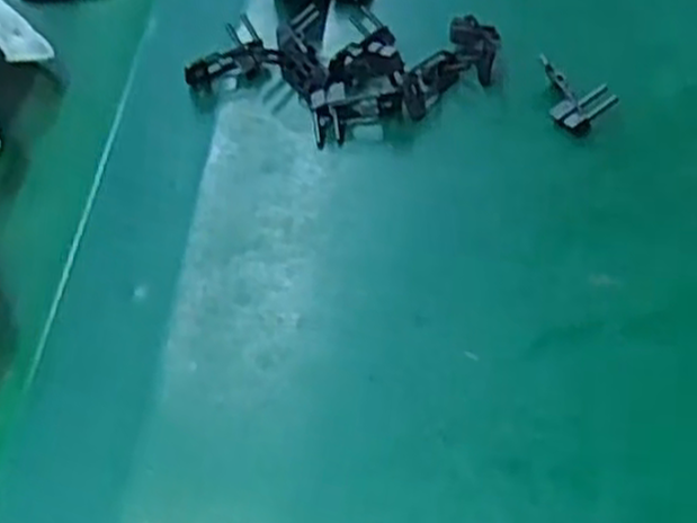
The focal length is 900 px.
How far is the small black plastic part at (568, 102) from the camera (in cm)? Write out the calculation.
Edge pixels: (540, 61), (618, 99)
Actual size ≈ 4.0 cm
Size in pixels = √((618 − 540)² + (99 − 61)²) = 87 px
Depth = focal length × actual size ÷ size in pixels = 900 × 4.0 ÷ 87 = 41.4 cm
